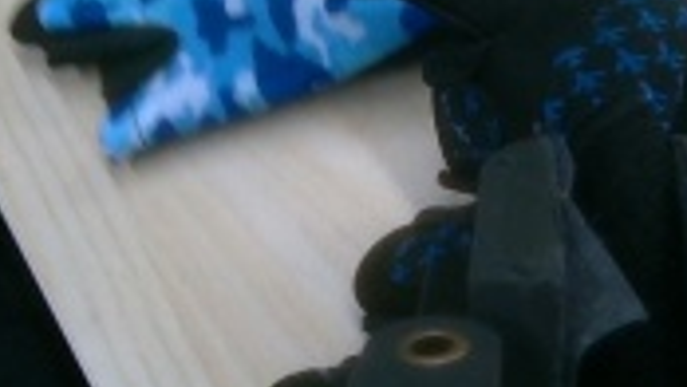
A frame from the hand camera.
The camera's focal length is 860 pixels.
camera-to-point (613, 219) distance: 89mm
the palm seen at (645, 73) z-depth: 103mm
point (29, 37) vs point (341, 250) depth delta: 24mm
camera range to point (349, 313): 151mm
